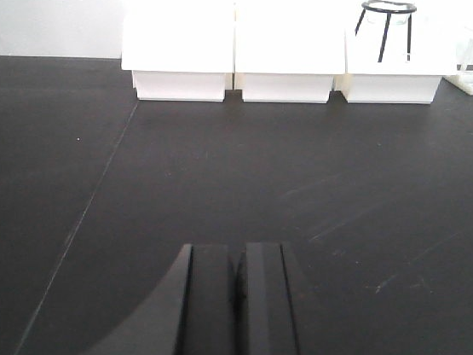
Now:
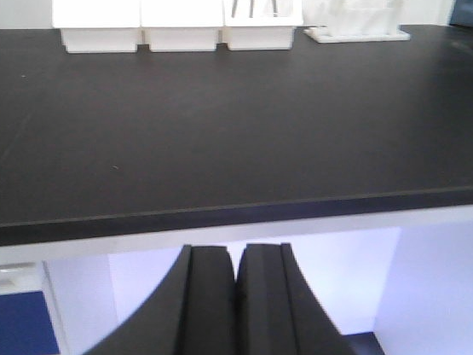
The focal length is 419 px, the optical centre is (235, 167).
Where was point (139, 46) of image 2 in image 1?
[228, 92]
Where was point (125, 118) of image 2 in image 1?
[219, 241]
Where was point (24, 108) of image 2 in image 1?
[72, 208]
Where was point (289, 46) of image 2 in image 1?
[429, 100]
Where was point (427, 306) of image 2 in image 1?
out of view
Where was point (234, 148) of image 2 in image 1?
[418, 346]
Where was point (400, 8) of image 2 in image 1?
out of view
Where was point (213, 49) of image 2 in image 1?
[325, 100]
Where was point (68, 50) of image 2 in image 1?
[140, 96]
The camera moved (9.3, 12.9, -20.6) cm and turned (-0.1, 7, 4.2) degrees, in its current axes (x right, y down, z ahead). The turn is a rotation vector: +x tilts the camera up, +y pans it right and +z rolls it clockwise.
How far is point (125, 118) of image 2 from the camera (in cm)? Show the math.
Same point in image 1: (219, 241)
Lens distortion: small
With the camera's turn undone = (219, 241) rotated by (0.1, -7, -4.2) degrees = (173, 244)
Shift in y = 244 − 118 = 126 px
Pixels from centre = 244 − 167 = 77 px
Depth = (focal length × move down − pixels from centre × move ahead) ÷ shift = (419 × 12.9 − 77 × (-20.6)) ÷ 126 = (5405.1 − (-1586.2)) ÷ 126 = 6991.3 ÷ 126 = 55.5 cm
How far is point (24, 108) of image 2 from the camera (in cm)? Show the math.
Same point in image 1: (72, 208)
Lens distortion: small
With the camera's turn undone = (72, 208) rotated by (0.1, -7, -4.2) degrees = (14, 224)
Shift in y = 224 − 108 = 116 px
Pixels from centre = 224 − 167 = 57 px
Depth = (focal length × move down − pixels from centre × move ahead) ÷ shift = (419 × 12.9 − 57 × (-20.6)) ÷ 116 = (5405.1 − (-1174.2)) ÷ 116 = 6579.3 ÷ 116 = 56.7 cm
